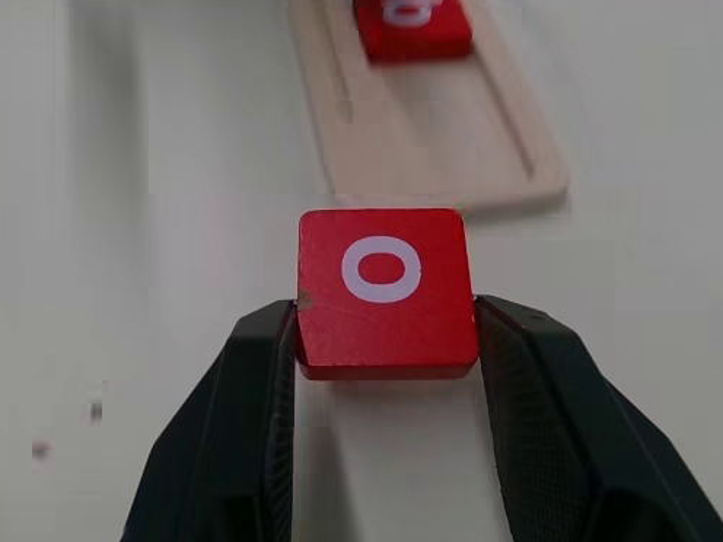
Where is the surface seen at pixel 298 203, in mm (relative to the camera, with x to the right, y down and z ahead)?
(-17, -17, 147)

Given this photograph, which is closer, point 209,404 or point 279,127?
point 209,404

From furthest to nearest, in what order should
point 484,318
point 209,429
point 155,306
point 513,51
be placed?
point 513,51
point 155,306
point 484,318
point 209,429

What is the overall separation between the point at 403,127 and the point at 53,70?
10.6cm

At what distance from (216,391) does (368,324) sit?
34 mm

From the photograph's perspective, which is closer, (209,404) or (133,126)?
(209,404)

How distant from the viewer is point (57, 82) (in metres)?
0.162

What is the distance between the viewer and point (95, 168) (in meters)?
0.148

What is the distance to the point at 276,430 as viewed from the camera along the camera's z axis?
0.067 m

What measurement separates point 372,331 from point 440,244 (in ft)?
0.073

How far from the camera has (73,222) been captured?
0.456 feet

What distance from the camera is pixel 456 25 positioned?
0.173 meters

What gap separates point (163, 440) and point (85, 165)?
108 mm

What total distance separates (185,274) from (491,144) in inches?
3.58

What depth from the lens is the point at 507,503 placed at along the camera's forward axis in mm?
88

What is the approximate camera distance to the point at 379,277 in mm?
103

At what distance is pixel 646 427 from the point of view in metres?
0.068

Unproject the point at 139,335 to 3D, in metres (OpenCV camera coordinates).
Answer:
(-0.050, 0.015, 0.126)

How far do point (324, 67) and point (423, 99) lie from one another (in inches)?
1.24

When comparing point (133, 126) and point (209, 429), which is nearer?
point (209, 429)

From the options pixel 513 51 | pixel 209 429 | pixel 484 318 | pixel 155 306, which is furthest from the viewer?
pixel 513 51

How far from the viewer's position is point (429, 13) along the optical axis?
0.174 m

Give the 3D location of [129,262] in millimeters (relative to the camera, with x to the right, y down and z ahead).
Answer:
(-56, -2, 135)
